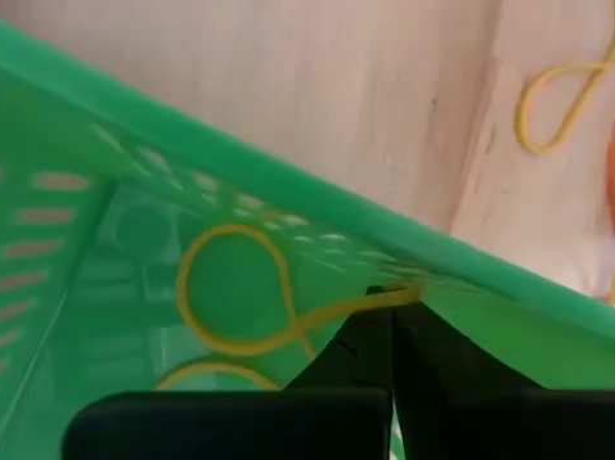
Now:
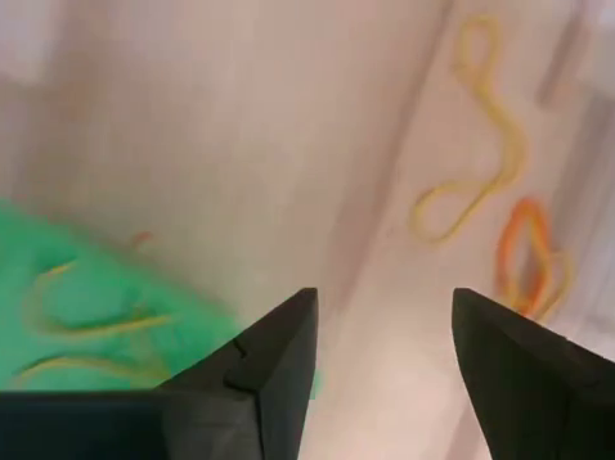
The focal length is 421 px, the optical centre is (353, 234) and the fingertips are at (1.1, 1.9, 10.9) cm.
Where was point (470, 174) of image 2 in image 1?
[579, 50]
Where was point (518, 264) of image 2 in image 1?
out of view
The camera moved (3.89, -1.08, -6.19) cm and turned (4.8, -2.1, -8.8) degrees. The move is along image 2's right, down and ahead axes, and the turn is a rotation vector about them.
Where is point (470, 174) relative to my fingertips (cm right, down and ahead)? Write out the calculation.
Same point in image 1: (579, 50)
Lens distortion: small
With the camera's turn undone = (579, 50) rotated by (-4.8, 2.1, 8.8) degrees = (615, 124)
Parallax in x = 615 - 470 = 145 px
Pixels from centre = 615 - 353 = 262 px
Depth = (focal length × move right - pixels from centre × move ahead) / parallax = (421 × 3.89 - 262 × (-6.19)) / 145 = (1637.69 - (-1621.78)) / 145 = 3259.47 / 145 = 22.5 cm
Right of the camera = (x - centre x) × depth / focal length = (470 - 353) × 22.5 / 421 = 6.3 cm
Down from the camera = (y - centre y) × depth / focal length = (174 - 234) × 22.5 / 421 = -3.2 cm
Offset = (right, down, depth) - fingertips = (6.3, -3.2, 22.5) - (1.1, 1.9, 10.9) = (5.2, -5.1, 11.6) cm
Between the fingers? no
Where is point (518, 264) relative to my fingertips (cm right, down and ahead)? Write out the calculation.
Same point in image 1: out of view, so can't triangulate
Depth ≈ 25.4 cm
Right of the camera = (x - centre x) × depth / focal length = (518 - 353) × 25.4 / 421 = 10.0 cm
Down from the camera = (y - centre y) × depth / focal length = (264 - 234) × 25.4 / 421 = 1.8 cm
Offset = (right, down, depth) - fingertips = (10.0, 1.8, 25.4) - (1.1, 1.9, 10.9) = (8.9, -0.1, 14.5) cm
Between the fingers? no
